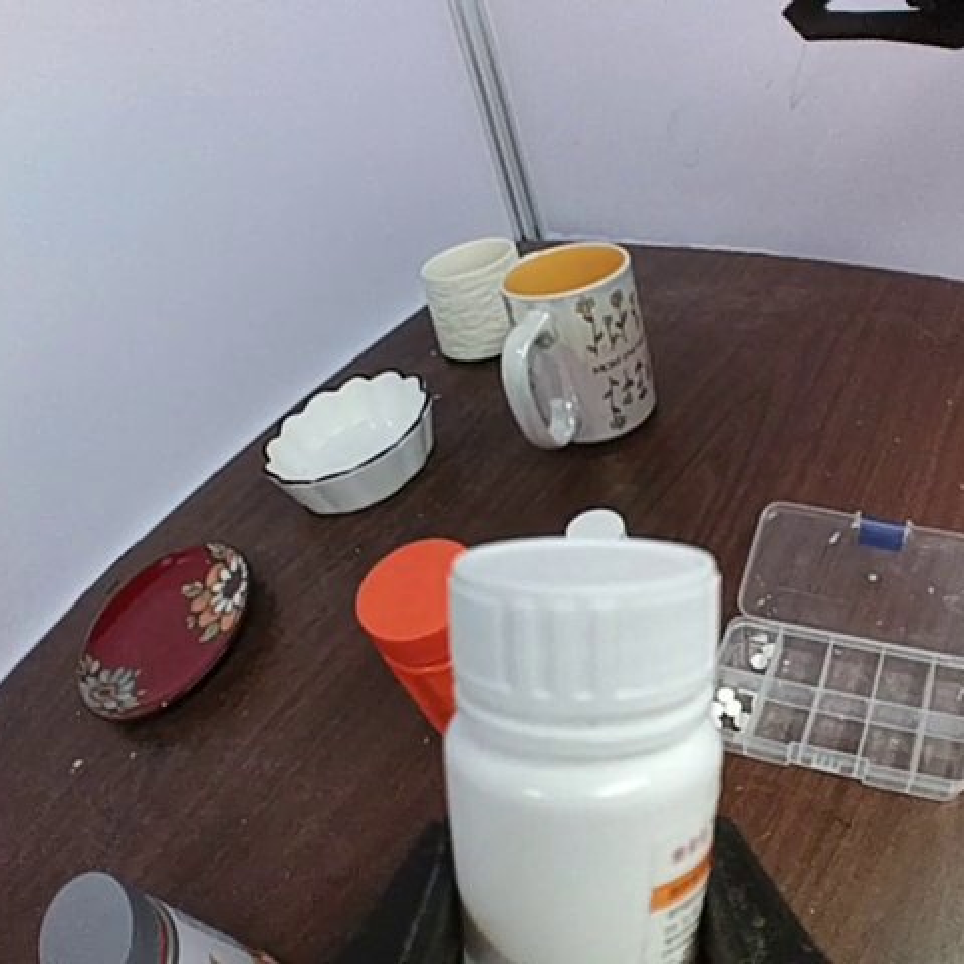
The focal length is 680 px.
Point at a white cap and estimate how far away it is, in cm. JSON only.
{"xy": [575, 631], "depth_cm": 6.1}
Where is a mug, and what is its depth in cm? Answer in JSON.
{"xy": [575, 356], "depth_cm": 42.0}
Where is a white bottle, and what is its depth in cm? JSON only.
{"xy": [583, 758], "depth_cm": 6.2}
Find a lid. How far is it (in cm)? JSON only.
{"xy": [850, 573], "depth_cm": 34.2}
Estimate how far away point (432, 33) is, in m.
0.669
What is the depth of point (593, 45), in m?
0.652
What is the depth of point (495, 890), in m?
0.065
